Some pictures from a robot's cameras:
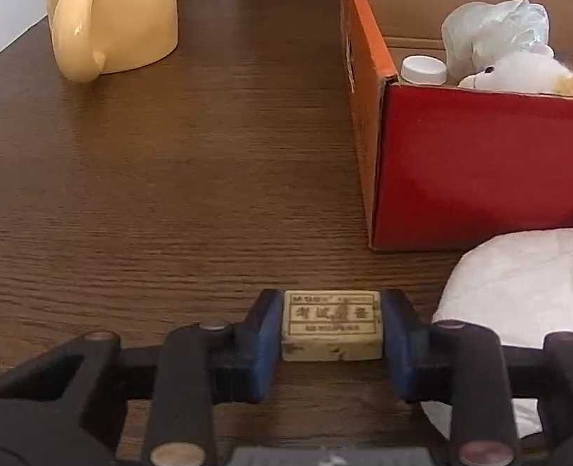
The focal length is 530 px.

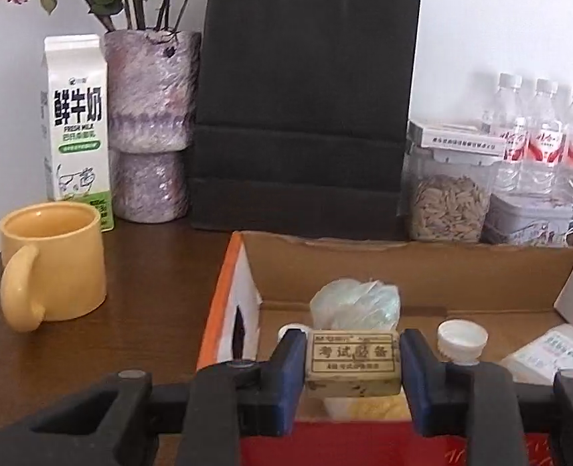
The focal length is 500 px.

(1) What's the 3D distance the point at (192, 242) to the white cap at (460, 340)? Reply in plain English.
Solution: Roughly 33.4 centimetres in a straight line.
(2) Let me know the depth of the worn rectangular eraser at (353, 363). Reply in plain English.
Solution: It's roughly 14.0 centimetres from the lens.
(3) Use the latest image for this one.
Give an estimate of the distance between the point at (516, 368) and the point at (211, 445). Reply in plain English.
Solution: Close to 27.9 centimetres.
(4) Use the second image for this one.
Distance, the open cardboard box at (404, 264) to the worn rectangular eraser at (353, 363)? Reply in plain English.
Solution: 30.2 centimetres
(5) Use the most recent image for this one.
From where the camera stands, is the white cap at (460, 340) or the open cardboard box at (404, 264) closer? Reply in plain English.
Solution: The white cap is in front.
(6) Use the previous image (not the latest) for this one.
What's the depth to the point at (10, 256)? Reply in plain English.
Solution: About 20.5 centimetres.
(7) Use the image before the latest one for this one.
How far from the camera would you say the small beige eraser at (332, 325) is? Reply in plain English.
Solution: That's 15.2 centimetres.
